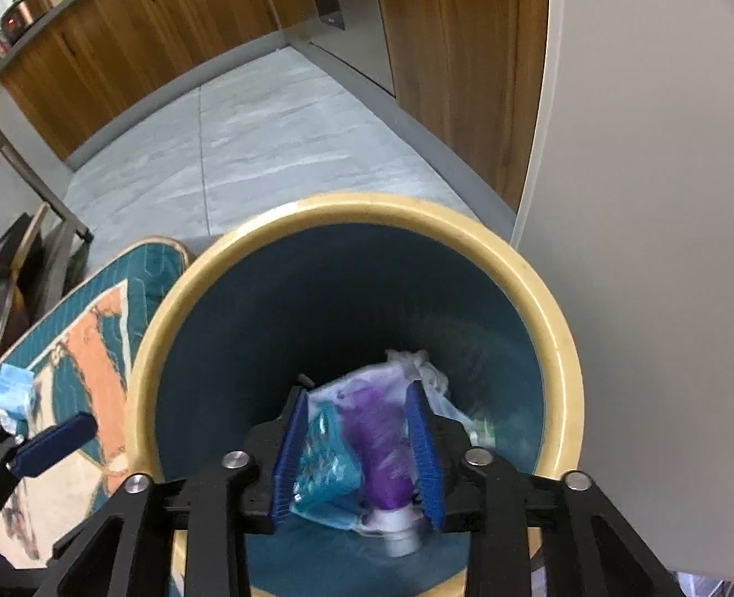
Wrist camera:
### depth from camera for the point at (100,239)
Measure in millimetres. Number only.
726

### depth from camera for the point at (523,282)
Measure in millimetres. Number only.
165

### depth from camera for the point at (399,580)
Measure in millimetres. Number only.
130

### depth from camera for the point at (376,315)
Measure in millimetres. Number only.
290

